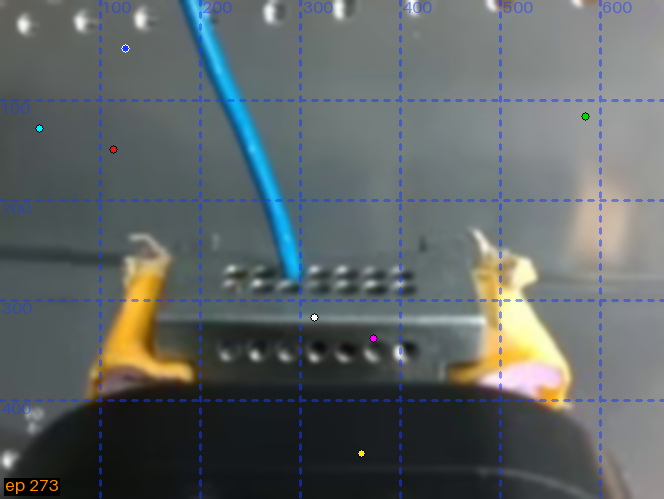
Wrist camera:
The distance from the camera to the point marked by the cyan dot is 27.7 centimeters.
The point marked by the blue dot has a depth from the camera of 26.3 centimeters.
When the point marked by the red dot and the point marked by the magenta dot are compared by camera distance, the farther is the point marked by the red dot.
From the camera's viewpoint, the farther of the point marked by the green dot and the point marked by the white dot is the point marked by the green dot.
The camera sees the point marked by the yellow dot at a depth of 8.0 centimeters.
